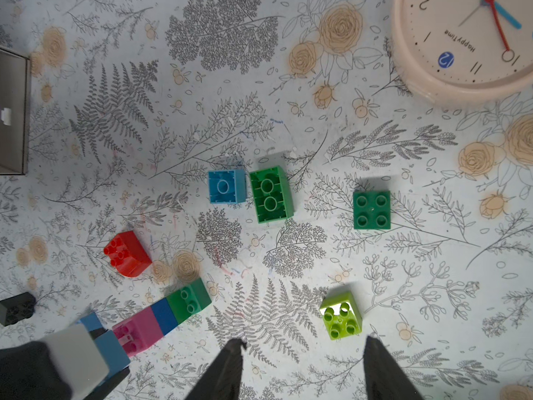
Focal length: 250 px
For the log: distance between the upturned light blue brick located at x=227, y=186 and the lime brick located at x=341, y=315? In cm, please. Leave out the unit.
Answer:
16.3
Edge to edge, how wide is the dark green square located at x=371, y=210? In cm, please. Leave out the unit.
Answer:
3.1
What's the camera's distance to the pink clock located at x=487, y=40? In cm, please. Leave out the unit.
Answer:
17.4
From where the camera stands, is the upturned light blue brick located at x=227, y=186 or the black brick located at x=15, y=308 closer?
Answer:
upturned light blue brick
